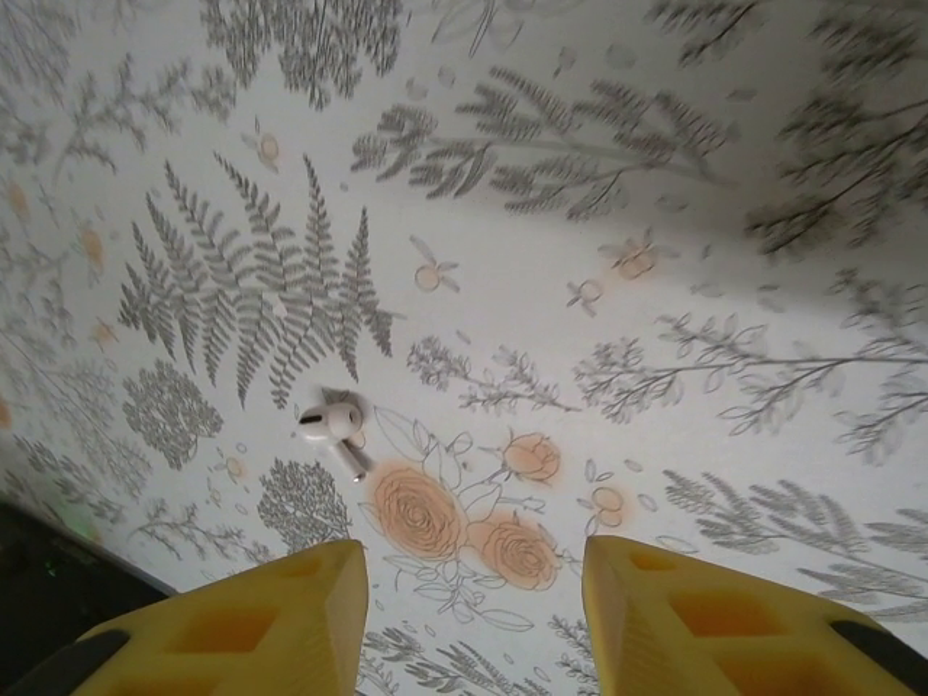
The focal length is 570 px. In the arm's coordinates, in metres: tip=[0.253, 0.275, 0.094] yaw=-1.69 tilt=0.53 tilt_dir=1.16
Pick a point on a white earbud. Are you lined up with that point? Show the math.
White earbud: at (326, 427)
Where the gripper would land: (610, 398)
Offset right in the image ~ -0.097 m
Offset up in the image ~ -0.024 m
Image right, in the arm's axes = (cos(yaw), sin(yaw)) = (cos(-1.69), sin(-1.69)) = (-0.119, -0.993)
Image up, in the arm's axes = (-sin(yaw), cos(yaw)) = (0.993, -0.119)
Move = offset right * image right + offset up * image up = -0.097 * (-0.119, -0.993) + (-0.024) * (0.993, -0.119) = (-0.012, 0.099) m
New position = tip + move = (0.253, 0.275) + (-0.012, 0.099) = (0.241, 0.374) m
Distance to move = sqrt((-0.012)**2 + 0.099**2) = 0.100 m
Lined up (within 0.02 m)? 0.100 >= 0.02, so no
